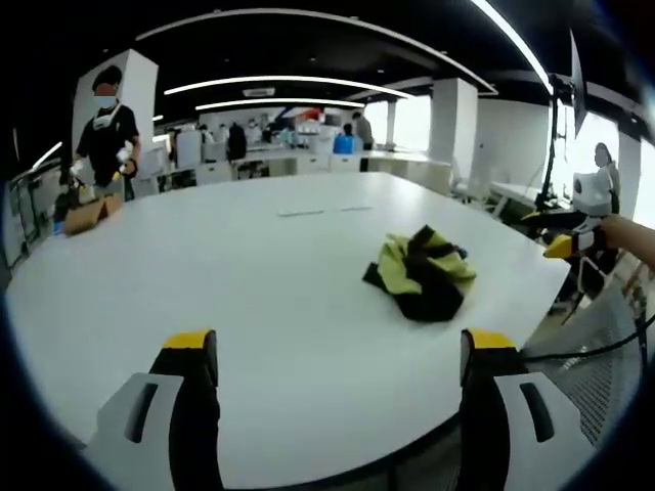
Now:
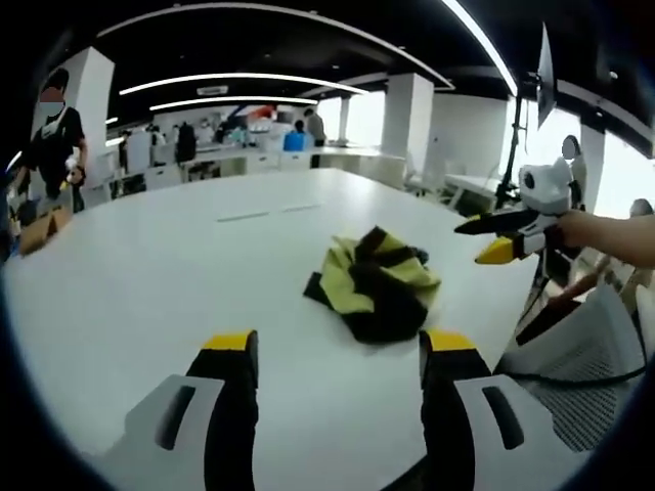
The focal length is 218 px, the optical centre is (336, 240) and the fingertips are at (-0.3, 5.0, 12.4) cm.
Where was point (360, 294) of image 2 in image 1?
[411, 279]
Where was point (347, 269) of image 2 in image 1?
[400, 260]
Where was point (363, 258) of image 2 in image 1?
[414, 251]
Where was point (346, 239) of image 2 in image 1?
[399, 237]
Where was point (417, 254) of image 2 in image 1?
[458, 250]
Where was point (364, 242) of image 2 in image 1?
[415, 239]
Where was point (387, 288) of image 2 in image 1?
[432, 275]
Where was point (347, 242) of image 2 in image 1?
[400, 239]
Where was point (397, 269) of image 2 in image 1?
[442, 260]
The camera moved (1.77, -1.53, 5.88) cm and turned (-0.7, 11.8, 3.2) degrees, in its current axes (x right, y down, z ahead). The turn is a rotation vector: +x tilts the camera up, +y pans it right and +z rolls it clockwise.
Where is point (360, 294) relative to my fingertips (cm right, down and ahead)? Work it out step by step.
In image 1: (411, 279)
Lens distortion: small
Without the rotation = (411, 279) rotated by (0.7, -11.8, -3.2) degrees = (365, 272)
Parallax in y = 272 - 294 = -22 px
Pixels from centre = 272 - 240 = 32 px
Depth = (focal length · move down - pixels from centre · move ahead) / parallax = (218 · (-1.53) - 32 · 5.88) / (-22) = (-333.54 - 188.16) / (-22) = -521.7 / (-22) = 23.7 cm
Right of the camera ≈ 2.7 cm
Down from the camera ≈ 6.0 cm
From the fingertips = (right, down, depth) - fingertips = (2.7, 6.0, 23.7) - (-0.3, 5.0, 12.4) = (3.0, 1.0, 11.3) cm
If I closed now, would that point be between the fingertips? no
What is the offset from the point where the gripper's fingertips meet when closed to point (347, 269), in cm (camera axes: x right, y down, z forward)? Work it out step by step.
In image 1: (400, 260)
Lens distortion: small
Without the rotation = (400, 260) rotated by (0.7, -11.8, -3.2) degrees = (354, 254)
Parallax in y = 254 - 269 = -15 px
Pixels from centre = 254 - 240 = 14 px
Depth = (focal length · move down - pixels from centre · move ahead) / parallax = (218 · (-1.53) - 14 · 5.88) / (-15) = (-333.54 - 82.32) / (-15) = -415.86 / (-15) = 27.7 cm
Right of the camera = (x - centre x) · depth / focal length = (347 - 336) · 27.7 / 218 = 1.4 cm
Down from the camera = (y - centre y) · depth / focal length = (269 - 240) · 27.7 / 218 = 3.7 cm
From the fingertips = (right, down, depth) - fingertips = (1.4, 3.7, 27.7) - (-0.3, 5.0, 12.4) = (1.7, -1.3, 15.3) cm
If I closed now, would that point be between the fingertips? no
